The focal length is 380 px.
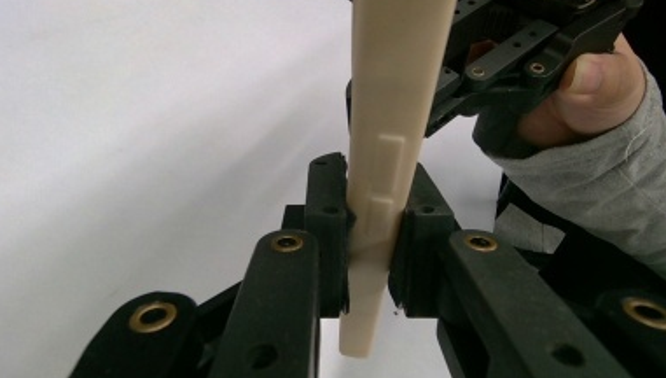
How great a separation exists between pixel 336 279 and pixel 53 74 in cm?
25.3

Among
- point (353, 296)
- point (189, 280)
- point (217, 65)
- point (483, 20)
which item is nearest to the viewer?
point (353, 296)

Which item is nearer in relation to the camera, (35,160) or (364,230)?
(364,230)

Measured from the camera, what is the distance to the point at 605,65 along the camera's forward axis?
0.526 ft

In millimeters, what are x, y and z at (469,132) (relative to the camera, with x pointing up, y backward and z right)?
(66, -439, 159)

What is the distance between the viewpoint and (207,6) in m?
0.358

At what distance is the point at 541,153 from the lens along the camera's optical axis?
0.229m

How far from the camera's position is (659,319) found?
5.8 centimetres

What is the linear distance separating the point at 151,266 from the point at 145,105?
0.119 m

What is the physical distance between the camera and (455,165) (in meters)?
0.382

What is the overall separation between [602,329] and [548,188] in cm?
22.6

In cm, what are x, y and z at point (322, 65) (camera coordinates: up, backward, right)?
(12.5, -38.4, -1.1)

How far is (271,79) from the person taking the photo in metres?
0.334

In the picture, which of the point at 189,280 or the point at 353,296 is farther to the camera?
the point at 189,280

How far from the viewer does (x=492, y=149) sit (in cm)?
24.1

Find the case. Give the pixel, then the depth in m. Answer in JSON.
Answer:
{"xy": [388, 109], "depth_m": 0.067}

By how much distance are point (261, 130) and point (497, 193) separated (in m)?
0.248

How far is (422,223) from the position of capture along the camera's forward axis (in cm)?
8.3
